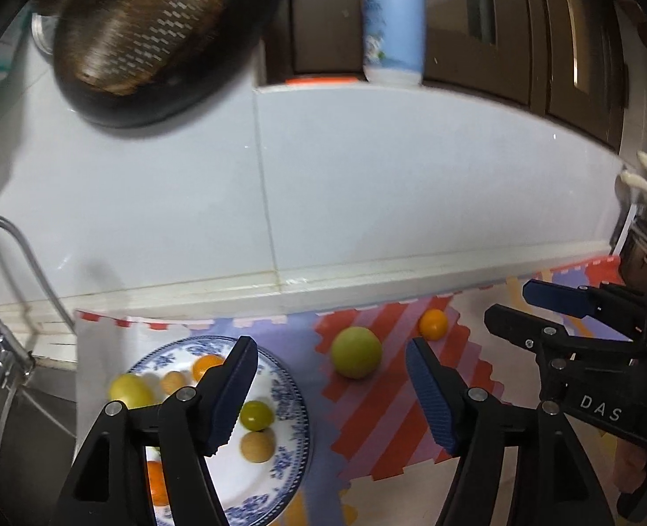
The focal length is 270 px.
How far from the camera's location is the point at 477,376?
22.9cm

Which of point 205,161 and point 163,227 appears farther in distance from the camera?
point 163,227

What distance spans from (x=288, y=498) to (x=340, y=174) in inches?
10.79

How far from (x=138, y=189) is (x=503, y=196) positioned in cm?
40.3

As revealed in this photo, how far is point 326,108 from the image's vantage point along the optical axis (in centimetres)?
20.1

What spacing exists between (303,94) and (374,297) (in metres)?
0.23

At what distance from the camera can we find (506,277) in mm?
325

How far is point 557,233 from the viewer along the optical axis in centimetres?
31.5

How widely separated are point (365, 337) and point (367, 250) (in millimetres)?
98

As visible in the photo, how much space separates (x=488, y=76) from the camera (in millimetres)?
238

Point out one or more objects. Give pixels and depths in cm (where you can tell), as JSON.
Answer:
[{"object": "faucet", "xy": [31, 257]}, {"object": "colourful mat", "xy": [379, 421], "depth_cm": 20.5}, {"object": "blue-and-white plate", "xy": [291, 395], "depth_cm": 21.9}, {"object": "large green fruit", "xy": [356, 358], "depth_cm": 22.7}, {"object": "blue-white bottle", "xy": [394, 29]}, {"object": "dark pan", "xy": [145, 47]}]

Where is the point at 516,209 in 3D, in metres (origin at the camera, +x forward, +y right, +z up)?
(0.281, 0.249, 0.072)

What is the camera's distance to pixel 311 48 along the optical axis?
21.7 centimetres

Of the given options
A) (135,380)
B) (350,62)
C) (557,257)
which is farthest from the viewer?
(557,257)

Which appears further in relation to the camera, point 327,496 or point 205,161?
point 205,161

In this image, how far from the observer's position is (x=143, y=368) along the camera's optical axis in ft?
0.77

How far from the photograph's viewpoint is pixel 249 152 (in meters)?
0.21

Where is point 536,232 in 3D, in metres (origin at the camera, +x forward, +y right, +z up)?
(0.308, 0.315, 0.048)
